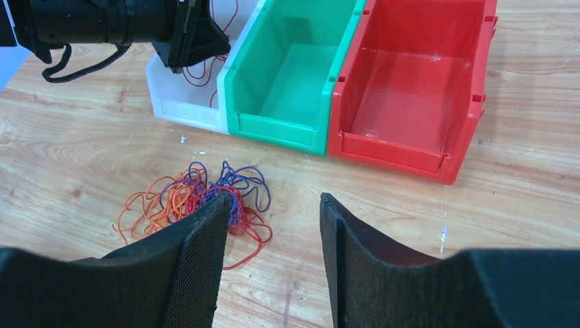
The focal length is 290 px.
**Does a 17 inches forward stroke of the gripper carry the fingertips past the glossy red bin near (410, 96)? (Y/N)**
Y

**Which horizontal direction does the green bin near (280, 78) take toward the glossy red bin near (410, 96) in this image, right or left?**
right

